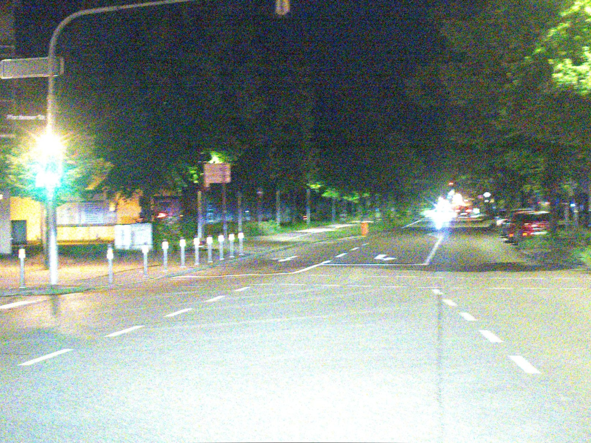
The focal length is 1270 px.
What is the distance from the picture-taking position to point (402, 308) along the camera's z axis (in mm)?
20904

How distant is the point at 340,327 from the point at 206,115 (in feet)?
129

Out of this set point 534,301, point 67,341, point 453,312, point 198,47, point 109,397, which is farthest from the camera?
point 198,47

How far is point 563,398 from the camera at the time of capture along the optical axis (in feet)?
35.0

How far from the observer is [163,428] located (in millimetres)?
9065

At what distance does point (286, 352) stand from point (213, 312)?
5.64 meters

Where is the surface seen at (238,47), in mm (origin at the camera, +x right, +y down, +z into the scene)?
(-2456, -7411, 54217)

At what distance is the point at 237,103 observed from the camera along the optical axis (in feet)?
190

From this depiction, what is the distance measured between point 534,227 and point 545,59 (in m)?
22.4

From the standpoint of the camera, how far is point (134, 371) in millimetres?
12261

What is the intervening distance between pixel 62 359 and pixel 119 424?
14.0 ft

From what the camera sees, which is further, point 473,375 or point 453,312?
point 453,312

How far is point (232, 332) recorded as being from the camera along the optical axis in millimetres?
16354

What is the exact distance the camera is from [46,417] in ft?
30.8

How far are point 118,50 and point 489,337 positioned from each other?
4060cm

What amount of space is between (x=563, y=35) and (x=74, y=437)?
25.4 metres

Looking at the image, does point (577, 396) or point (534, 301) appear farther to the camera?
point (534, 301)

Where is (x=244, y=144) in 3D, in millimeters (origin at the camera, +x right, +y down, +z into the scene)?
(-2168, -3233, 53851)

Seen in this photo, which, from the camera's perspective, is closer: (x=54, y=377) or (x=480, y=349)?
(x=54, y=377)

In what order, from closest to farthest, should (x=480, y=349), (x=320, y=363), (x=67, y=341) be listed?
(x=320, y=363)
(x=480, y=349)
(x=67, y=341)

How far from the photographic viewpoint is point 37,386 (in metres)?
11.1

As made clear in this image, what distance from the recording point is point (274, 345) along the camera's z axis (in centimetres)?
1482

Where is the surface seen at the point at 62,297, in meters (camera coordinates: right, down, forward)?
(-4.63, 1.50, 25.21)
